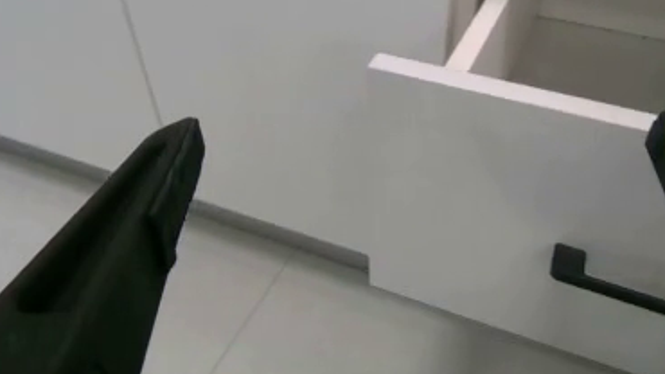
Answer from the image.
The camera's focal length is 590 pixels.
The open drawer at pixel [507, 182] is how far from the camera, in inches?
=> 14.3 in
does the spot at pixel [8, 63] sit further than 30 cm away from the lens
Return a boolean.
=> true
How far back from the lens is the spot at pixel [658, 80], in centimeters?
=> 60.3 cm
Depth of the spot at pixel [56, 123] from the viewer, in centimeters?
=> 86.8 cm
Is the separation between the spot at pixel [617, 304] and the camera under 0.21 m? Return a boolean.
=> false
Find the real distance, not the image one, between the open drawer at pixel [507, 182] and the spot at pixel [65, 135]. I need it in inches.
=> 28.1 in
